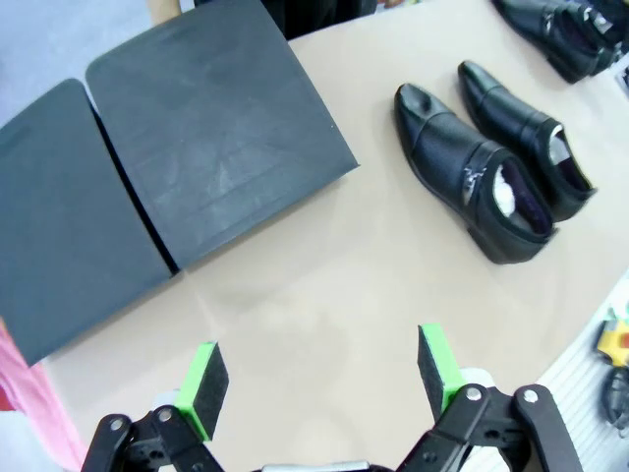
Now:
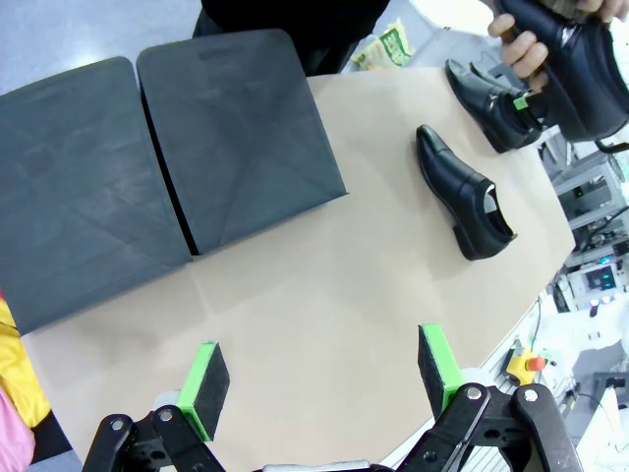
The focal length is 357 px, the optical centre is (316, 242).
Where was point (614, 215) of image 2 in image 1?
out of view
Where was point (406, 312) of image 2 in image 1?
[460, 300]
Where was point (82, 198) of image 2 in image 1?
[56, 230]
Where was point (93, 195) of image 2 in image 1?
[65, 225]
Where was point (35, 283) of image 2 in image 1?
[32, 318]
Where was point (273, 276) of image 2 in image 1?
[285, 276]
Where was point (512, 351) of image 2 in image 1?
[605, 324]
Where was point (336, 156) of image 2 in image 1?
[355, 118]
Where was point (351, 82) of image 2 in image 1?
[367, 26]
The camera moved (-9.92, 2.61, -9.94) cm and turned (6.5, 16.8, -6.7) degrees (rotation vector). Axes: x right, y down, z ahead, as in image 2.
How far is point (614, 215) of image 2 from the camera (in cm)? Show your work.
Match in image 1: out of view, so can't triangulate
Depth ≈ 180.3 cm
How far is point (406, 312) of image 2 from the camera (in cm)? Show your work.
Match in image 1: (460, 300)
Lens distortion: too large to triangulate
Depth ≈ 53.8 cm
